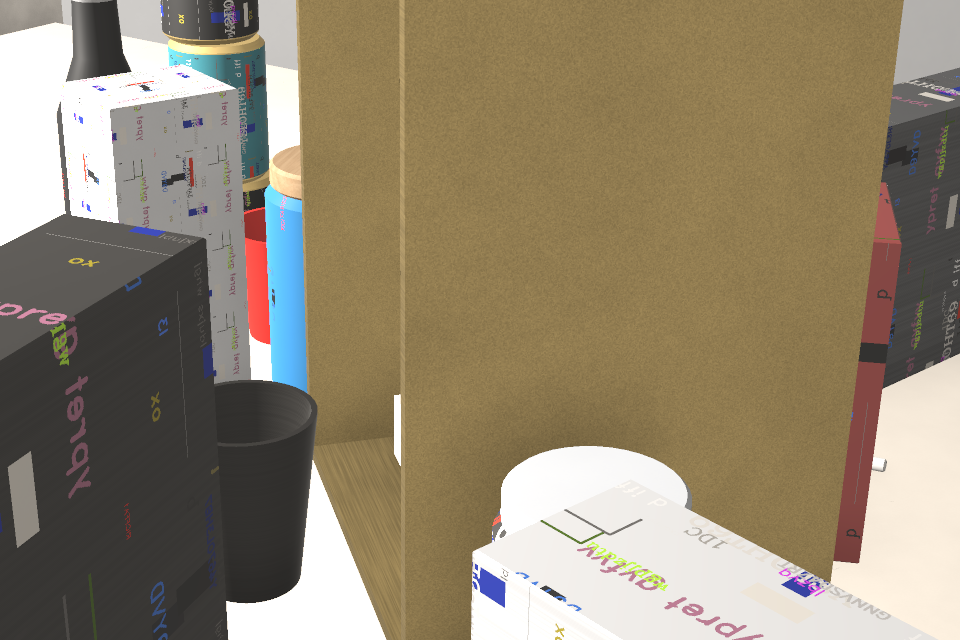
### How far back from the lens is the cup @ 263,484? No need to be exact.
29 in

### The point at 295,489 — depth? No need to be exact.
29 in

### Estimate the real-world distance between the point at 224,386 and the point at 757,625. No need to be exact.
17 in

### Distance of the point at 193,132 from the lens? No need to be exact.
34 in

